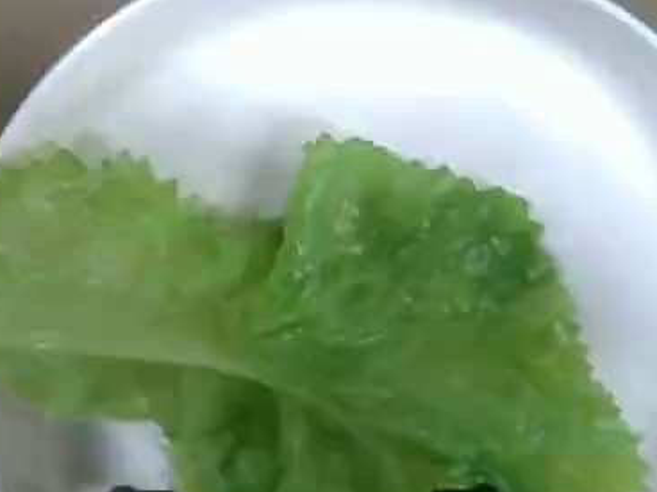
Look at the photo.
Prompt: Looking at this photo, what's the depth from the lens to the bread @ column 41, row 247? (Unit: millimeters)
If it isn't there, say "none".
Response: none

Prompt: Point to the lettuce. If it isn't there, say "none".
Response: column 293, row 410

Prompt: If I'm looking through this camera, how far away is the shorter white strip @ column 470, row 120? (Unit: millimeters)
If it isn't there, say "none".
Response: none

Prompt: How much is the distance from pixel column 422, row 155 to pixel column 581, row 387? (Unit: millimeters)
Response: 60

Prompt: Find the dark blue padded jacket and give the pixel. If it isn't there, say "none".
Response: none

